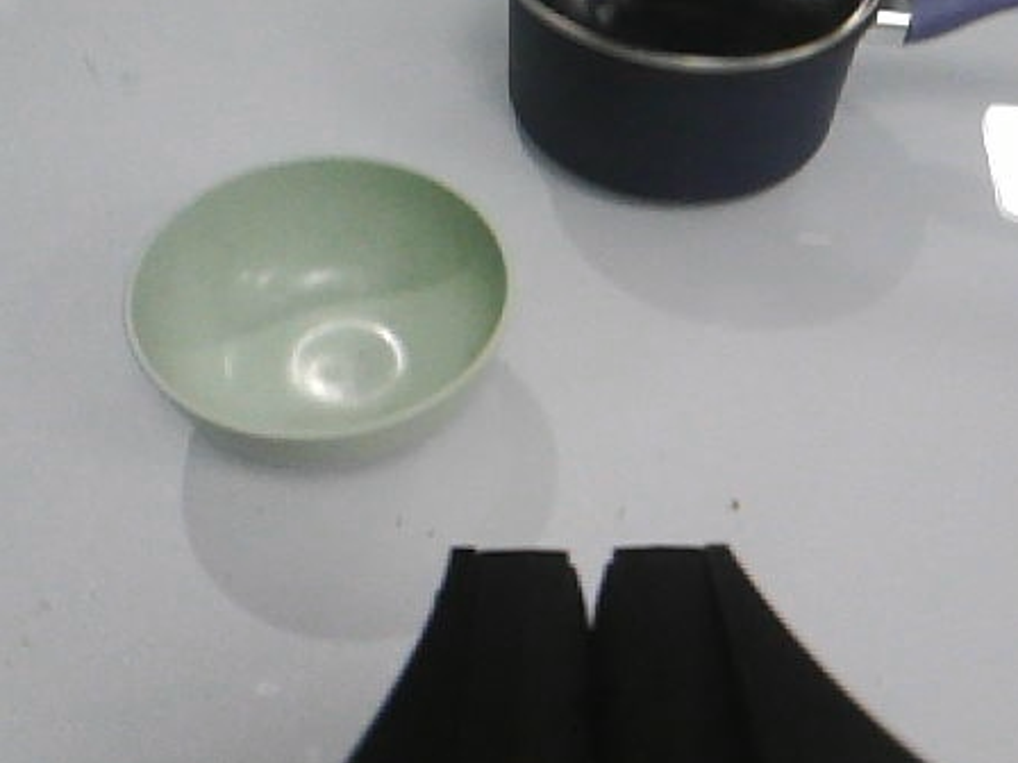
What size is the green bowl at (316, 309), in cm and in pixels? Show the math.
Actual span: about 13.4 cm
Edge pixels: (128, 302), (503, 311)
Apparent span = sqrt((503 - 128)^2 + (311 - 302)^2) = 375 px
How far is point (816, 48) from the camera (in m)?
0.455
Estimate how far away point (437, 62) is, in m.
0.573
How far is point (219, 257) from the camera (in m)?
0.446
